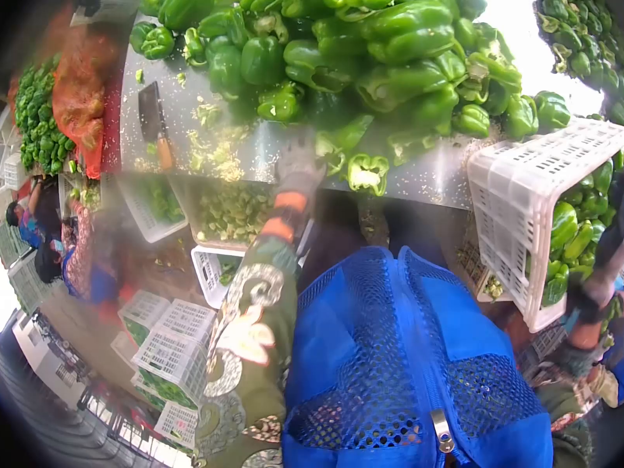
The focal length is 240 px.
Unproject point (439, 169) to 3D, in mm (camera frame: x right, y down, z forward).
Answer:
(286, -144, 472)

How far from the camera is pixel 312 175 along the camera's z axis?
1.363 feet

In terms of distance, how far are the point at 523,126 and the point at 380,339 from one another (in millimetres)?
541

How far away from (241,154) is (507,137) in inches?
25.48

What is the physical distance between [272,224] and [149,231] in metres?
1.008

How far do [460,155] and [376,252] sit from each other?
0.345 m

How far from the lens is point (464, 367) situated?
0.537 ft

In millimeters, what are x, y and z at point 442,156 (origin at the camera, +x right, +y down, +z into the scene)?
(289, -172, 457)

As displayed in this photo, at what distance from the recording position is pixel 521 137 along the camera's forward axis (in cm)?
36.3

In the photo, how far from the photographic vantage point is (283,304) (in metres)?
0.307

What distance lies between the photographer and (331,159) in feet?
1.544

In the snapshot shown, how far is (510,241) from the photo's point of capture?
0.361 metres

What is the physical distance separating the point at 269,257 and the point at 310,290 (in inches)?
4.45

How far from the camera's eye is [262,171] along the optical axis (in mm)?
526

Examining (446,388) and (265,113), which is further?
(265,113)

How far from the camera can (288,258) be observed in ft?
1.130

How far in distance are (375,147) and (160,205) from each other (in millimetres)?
979

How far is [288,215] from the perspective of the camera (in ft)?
1.222

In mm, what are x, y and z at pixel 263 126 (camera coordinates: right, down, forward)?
(-109, -229, 474)
